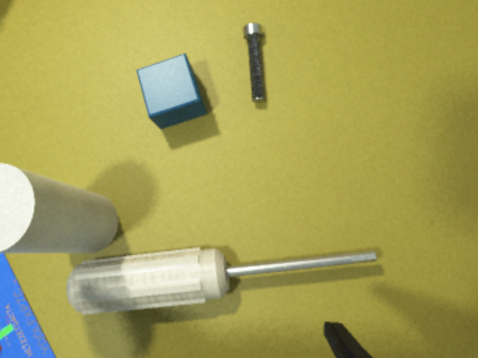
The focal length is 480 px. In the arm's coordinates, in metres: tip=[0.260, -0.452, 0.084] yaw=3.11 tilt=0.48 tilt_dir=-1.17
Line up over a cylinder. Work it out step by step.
Cylinder: at (31, 214)
Spot straight below the gripper: (188, 302)
Offset right in the picture ≈ -0.035 m
Offset up in the picture ≈ 0.033 m
Picture right, in the arm's axes = (cos(yaw), sin(yaw)) = (cos(3.11), sin(3.11)) = (-1.000, 0.032)
Picture up, in the arm's axes = (-sin(yaw), cos(yaw)) = (-0.032, -1.000)
Move = offset right × picture right + offset up × picture up = -0.035 × (-1.000, 0.032) + 0.033 × (-0.032, -1.000) = (0.034, -0.034) m
New position = tip + move = (0.260, -0.452) + (0.034, -0.034) = (0.294, -0.486) m
Length of the move = √(0.034² + (-0.034)²) = 0.048 m
Lined up before moving (within 0.02 m)? 0.048 ≥ 0.02, so no
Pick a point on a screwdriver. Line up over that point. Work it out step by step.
Screwdriver: at (173, 277)
Spot straight below the gripper: (188, 302)
Offset right in the picture ≈ -0.002 m
Offset up in the picture ≈ 0.011 m
Picture right, in the arm's axes = (cos(yaw), sin(yaw)) = (cos(3.11), sin(3.11)) = (-1.000, 0.032)
Picture up, in the arm's axes = (-sin(yaw), cos(yaw)) = (-0.032, -1.000)
Move = offset right × picture right + offset up × picture up = -0.002 × (-1.000, 0.032) + 0.011 × (-0.032, -1.000) = (0.002, -0.011) m
New position = tip + move = (0.260, -0.452) + (0.002, -0.011) = (0.262, -0.463) m
Length of the move = √(0.002² + (-0.011)²) = 0.011 m
Lined up before moving (within 0.02 m)? 0.011 < 0.02, so yes
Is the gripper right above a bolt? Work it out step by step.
Bolt: at (254, 60)
Spot straight below the gripper: (188, 302)
Offset right in the picture ≈ 0.035 m
Offset up in the picture ≈ 0.111 m
Picture right, in the arm's axes = (cos(yaw), sin(yaw)) = (cos(3.11), sin(3.11)) = (-1.000, 0.032)
Picture up, in the arm's axes = (-sin(yaw), cos(yaw)) = (-0.032, -1.000)
Move = offset right × picture right + offset up × picture up = 0.035 × (-1.000, 0.032) + 0.111 × (-0.032, -1.000) = (-0.039, -0.110) m
New position = tip + move = (0.260, -0.452) + (-0.039, -0.110) = (0.221, -0.562) m
Length of the move = √((-0.039)² + (-0.110)²) = 0.117 m
Lined up (within 0.02 m)? 0.117 ≥ 0.02, so no
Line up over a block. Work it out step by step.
Block: at (171, 91)
Spot straight below the gripper: (188, 302)
Offset right in the picture ≈ -0.003 m
Offset up in the picture ≈ 0.092 m
Picture right, in the arm's axes = (cos(yaw), sin(yaw)) = (cos(3.11), sin(3.11)) = (-1.000, 0.032)
Picture up, in the arm's axes = (-sin(yaw), cos(yaw)) = (-0.032, -1.000)
Move = offset right × picture right + offset up × picture up = -0.003 × (-1.000, 0.032) + 0.092 × (-0.032, -1.000) = (0.000, -0.092) m
New position = tip + move = (0.260, -0.452) + (0.000, -0.092) = (0.260, -0.544) m
Length of the move = √(0.000² + (-0.092)²) = 0.092 m
Lined up before moving (within 0.02 m)? 0.092 ≥ 0.02, so no
